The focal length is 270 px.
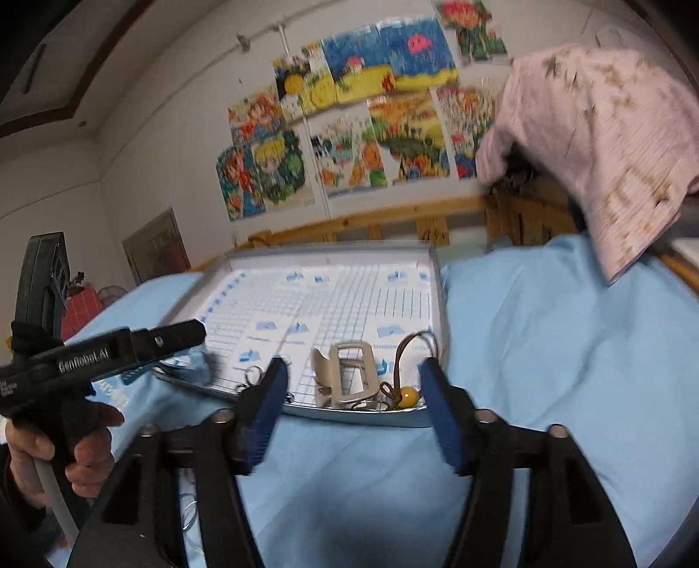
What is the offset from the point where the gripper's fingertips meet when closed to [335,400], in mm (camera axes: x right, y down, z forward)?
(-13, 40, 56)

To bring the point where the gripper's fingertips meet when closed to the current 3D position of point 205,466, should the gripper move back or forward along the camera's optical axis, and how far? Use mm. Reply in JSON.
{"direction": "back", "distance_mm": 80}

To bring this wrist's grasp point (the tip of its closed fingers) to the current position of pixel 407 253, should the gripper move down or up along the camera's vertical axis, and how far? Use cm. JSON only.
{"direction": "up", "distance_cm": 9.5}

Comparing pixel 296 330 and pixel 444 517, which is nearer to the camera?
pixel 444 517

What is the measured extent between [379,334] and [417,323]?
0.042 m

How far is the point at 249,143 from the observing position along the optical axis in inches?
41.76

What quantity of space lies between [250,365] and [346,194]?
93.9cm

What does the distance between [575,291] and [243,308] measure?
39.3cm

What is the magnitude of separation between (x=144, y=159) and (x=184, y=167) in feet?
1.683

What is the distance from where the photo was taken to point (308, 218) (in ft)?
3.778

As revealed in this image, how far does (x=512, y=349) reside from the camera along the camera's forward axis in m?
0.188

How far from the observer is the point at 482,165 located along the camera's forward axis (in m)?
0.739

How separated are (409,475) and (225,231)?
1451 millimetres

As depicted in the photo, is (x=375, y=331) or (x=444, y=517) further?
(x=375, y=331)

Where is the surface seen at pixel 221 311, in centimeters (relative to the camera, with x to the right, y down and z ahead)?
(-18.4, 2.4, 34.8)

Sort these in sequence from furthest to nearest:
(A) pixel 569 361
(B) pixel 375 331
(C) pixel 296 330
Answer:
(C) pixel 296 330 → (B) pixel 375 331 → (A) pixel 569 361

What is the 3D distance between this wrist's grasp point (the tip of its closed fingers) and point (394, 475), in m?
0.074

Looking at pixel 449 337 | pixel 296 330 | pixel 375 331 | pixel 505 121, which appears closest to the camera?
pixel 449 337

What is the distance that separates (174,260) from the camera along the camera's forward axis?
153.8cm

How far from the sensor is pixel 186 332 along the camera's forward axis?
0.161m

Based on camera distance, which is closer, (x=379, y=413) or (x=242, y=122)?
(x=379, y=413)

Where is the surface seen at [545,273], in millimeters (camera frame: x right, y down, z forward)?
(210, -23, 238)

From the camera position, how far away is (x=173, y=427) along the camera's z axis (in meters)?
0.208

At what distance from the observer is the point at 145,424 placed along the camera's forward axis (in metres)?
0.206

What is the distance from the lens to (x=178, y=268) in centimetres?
155.2

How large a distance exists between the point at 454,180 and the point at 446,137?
173 mm

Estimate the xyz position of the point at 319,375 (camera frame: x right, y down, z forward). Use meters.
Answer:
(-0.025, 0.061, 0.198)
